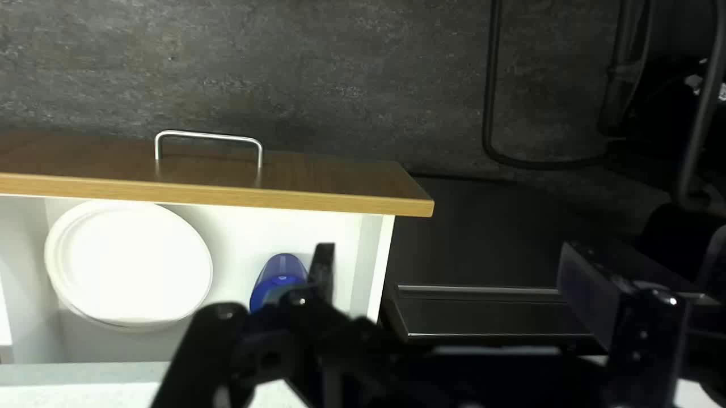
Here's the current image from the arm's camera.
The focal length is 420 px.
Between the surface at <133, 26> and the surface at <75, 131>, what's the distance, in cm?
33.4
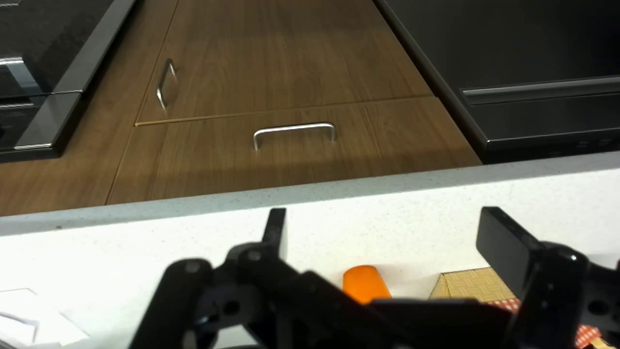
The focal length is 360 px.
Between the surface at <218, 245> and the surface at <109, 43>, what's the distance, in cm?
48.1
